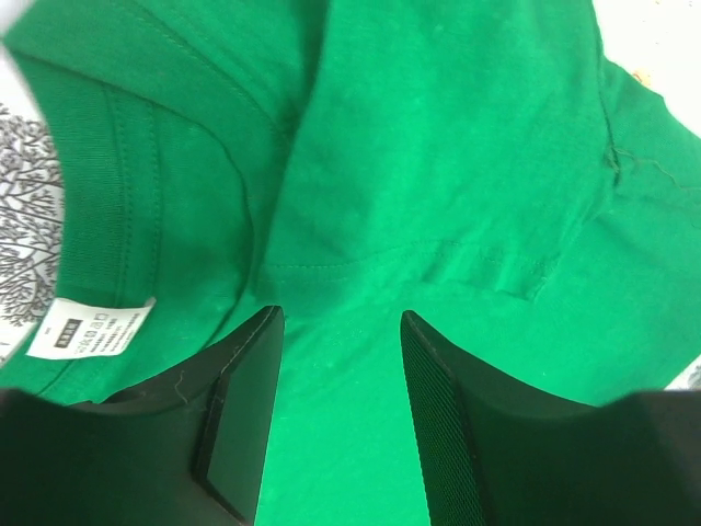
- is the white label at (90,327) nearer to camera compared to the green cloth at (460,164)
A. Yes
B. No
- A
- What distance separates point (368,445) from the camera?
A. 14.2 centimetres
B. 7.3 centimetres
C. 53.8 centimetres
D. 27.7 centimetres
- D
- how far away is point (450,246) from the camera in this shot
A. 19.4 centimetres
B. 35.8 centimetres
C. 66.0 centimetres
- A
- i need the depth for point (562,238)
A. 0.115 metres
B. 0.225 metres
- B
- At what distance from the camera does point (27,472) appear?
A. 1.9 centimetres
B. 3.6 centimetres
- B
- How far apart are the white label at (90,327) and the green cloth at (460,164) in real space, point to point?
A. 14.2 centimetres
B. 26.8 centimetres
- A
